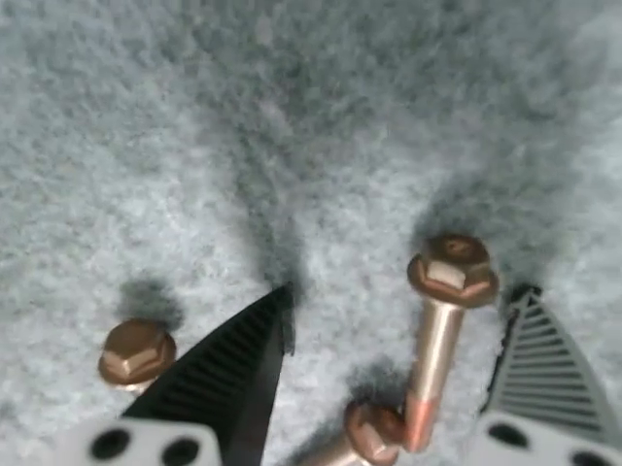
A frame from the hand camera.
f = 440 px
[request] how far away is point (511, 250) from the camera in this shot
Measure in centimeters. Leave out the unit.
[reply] 10.6
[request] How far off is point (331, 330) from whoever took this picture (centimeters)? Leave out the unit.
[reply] 12.0
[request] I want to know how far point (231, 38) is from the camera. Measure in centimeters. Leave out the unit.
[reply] 8.8
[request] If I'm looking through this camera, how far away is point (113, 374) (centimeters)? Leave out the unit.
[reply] 11.4
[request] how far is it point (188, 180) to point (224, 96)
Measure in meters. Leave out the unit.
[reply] 0.022
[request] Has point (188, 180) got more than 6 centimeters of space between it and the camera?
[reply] Yes
